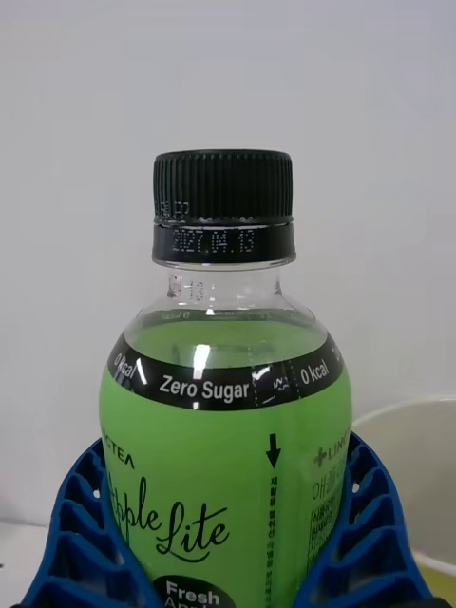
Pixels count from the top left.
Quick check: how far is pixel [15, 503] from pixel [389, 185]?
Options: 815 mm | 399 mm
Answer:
815 mm
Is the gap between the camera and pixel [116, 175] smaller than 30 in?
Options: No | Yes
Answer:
Yes
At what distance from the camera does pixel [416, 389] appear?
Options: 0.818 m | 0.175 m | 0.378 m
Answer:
0.378 m
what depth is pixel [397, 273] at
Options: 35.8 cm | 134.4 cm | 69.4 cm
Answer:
35.8 cm
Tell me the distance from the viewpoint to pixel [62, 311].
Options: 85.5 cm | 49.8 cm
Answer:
49.8 cm
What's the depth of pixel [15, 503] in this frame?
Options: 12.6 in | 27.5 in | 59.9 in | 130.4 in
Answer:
27.5 in
